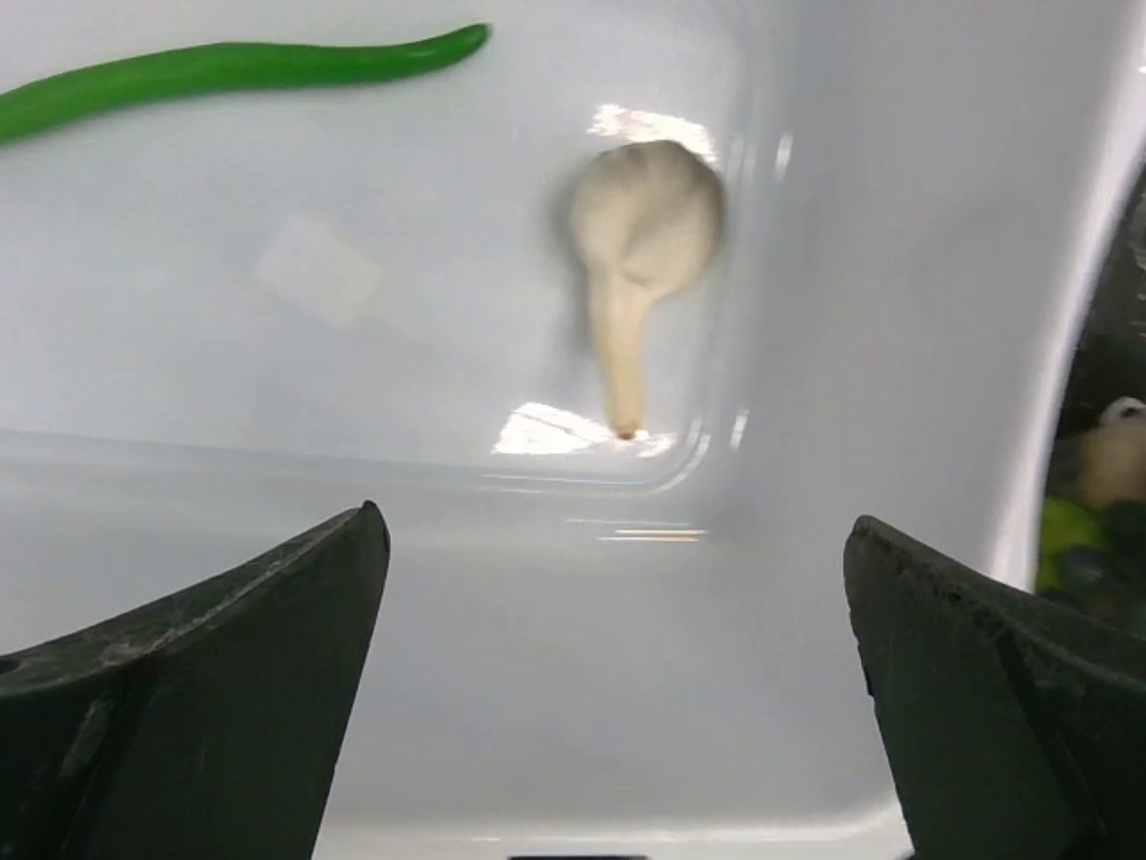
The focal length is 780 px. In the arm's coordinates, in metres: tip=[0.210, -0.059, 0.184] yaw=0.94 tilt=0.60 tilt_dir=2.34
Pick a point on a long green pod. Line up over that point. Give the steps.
Long green pod: at (226, 67)
Going straight down, the gripper lands at: (571, 368)
Offset right in the picture ~ -0.117 m
Offset up in the picture ~ 0.109 m
Picture right, in the arm's axes = (cos(yaw), sin(yaw)) = (cos(0.94), sin(0.94)) = (0.590, 0.808)
Picture up, in the arm's axes = (-sin(yaw), cos(yaw)) = (-0.808, 0.590)
Move = offset right * picture right + offset up * picture up = -0.117 * (0.590, 0.808) + 0.109 * (-0.808, 0.590) = (-0.157, -0.030) m
Target = tip + move = (0.210, -0.059) + (-0.157, -0.030) = (0.053, -0.089) m
Length of the move = sqrt((-0.157)**2 + (-0.030)**2) = 0.160 m
Lined up to begin with (within 0.02 m)? 0.160 >= 0.02, so no
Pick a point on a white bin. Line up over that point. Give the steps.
White bin: at (231, 312)
Going straight down, the gripper lands at: (571, 368)
Offset right in the picture ~ -0.128 m
Offset up in the picture ~ 0.024 m
Picture right, in the arm's axes = (cos(yaw), sin(yaw)) = (cos(0.94), sin(0.94)) = (0.590, 0.808)
Picture up, in the arm's axes = (-sin(yaw), cos(yaw)) = (-0.808, 0.590)
Move = offset right * picture right + offset up * picture up = -0.128 * (0.590, 0.808) + 0.024 * (-0.808, 0.590) = (-0.095, -0.089) m
Target = tip + move = (0.210, -0.059) + (-0.095, -0.089) = (0.115, -0.148) m
Length of the move = sqrt((-0.095)**2 + (-0.089)**2) = 0.130 m
Lined up to begin with (within 0.02 m)? 0.130 >= 0.02, so no
